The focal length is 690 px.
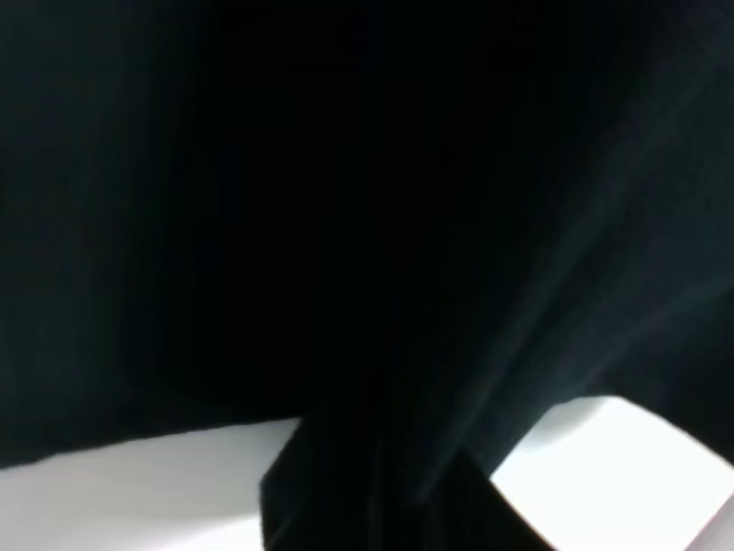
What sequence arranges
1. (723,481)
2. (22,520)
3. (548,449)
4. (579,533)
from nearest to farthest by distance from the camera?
(22,520)
(548,449)
(579,533)
(723,481)

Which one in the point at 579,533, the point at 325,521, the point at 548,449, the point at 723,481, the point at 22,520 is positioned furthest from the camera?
the point at 723,481

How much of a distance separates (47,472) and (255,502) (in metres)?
0.046

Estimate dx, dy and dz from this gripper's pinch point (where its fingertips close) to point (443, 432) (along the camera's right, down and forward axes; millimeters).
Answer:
(7, -8, -17)

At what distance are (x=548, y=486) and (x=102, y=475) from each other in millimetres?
148

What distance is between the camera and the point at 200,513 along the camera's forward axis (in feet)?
0.455

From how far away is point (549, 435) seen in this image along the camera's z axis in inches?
8.11

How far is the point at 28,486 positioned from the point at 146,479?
0.066ft

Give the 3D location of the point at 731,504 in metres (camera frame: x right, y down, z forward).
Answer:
(0.181, 0.110, 0.343)

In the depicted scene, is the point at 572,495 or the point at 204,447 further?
the point at 572,495

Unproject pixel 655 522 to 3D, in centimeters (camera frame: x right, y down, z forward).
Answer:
(12.4, 10.4, 29.8)

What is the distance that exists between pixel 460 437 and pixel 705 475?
243 millimetres

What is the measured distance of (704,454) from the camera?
0.928ft

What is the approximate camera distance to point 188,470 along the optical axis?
131 mm

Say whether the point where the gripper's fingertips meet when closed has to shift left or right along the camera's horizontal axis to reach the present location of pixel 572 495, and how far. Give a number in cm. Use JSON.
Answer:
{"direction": "right", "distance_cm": 6.6}

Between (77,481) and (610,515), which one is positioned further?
(610,515)

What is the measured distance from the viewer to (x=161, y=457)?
12.8cm

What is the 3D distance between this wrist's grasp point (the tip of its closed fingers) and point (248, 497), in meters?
0.042

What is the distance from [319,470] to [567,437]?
13.9 cm

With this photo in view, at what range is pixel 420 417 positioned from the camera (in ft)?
0.352

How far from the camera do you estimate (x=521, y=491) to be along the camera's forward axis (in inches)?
8.52

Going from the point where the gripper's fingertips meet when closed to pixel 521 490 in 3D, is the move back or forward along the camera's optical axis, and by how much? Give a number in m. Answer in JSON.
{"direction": "forward", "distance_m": 0.096}

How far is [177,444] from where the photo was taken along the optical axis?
0.421 feet

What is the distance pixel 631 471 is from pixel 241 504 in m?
0.164

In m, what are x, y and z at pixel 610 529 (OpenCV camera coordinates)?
(0.097, 0.098, 0.274)

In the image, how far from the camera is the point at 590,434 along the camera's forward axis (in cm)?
21.9

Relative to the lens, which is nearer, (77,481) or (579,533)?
(77,481)
